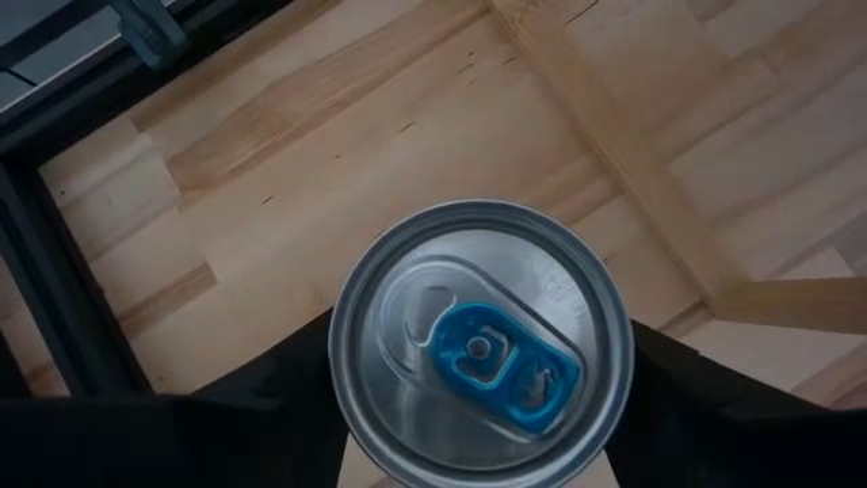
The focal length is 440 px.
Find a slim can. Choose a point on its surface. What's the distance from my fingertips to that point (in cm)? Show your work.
Where the fingertips would meet: at (477, 325), depth ≈ 11.0 cm
Slim can: at (482, 353), depth ≈ 7.9 cm
Forward = object depth - fingertip depth = 7.9 - 11.0 = -3.1 cm
Right of the fingertips ≈ -0.2 cm
Down from the fingertips ≈ 0.0 cm
Total distance = √(forward² + right² + down²) = √((-3.1)² + (-0.2)² + 0.0²) = 3.1 cm
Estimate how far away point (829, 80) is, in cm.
20.5
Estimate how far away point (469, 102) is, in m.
0.22
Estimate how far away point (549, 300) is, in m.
0.08
